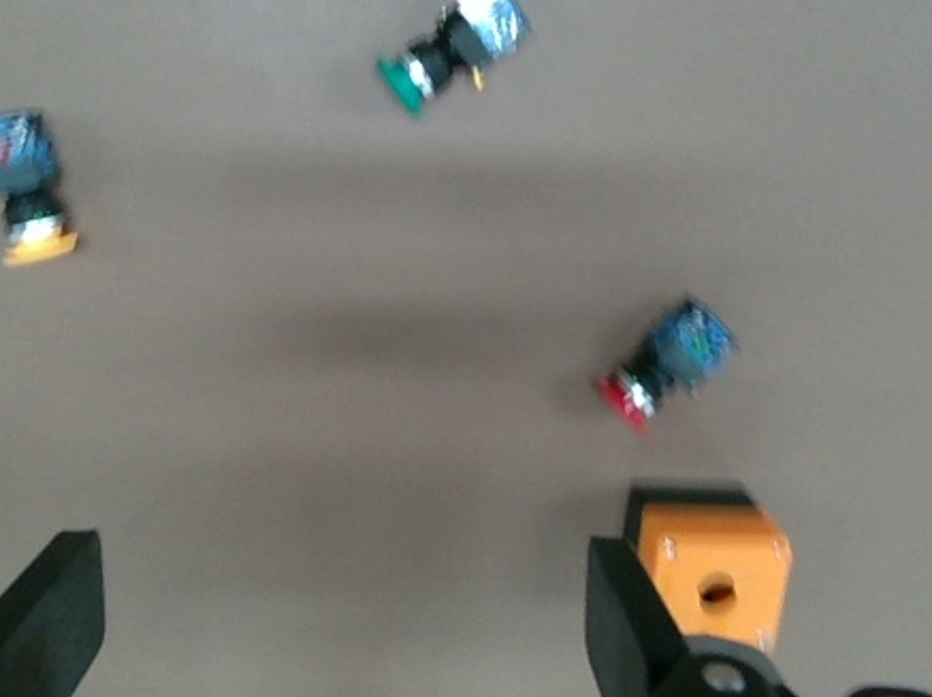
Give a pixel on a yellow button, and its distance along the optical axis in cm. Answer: (717, 574), 47.3 cm
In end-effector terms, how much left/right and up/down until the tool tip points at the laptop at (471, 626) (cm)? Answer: can't see any laptop
